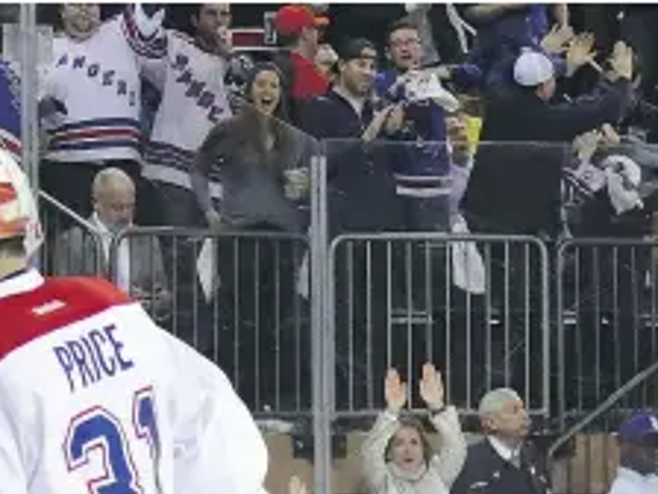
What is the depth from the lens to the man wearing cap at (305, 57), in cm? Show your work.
Opposite edges: (289, 4), (311, 101)
Physical size across the view: about 36.1 cm
Size in the image = sqrt((311 - 289)^2 + (101 - 4)^2) = 99 px
Focal length: about 6080 px
Depth = focal length * physical size / size in the image = 6080 * 36.1 / 99 = 2217.1 cm
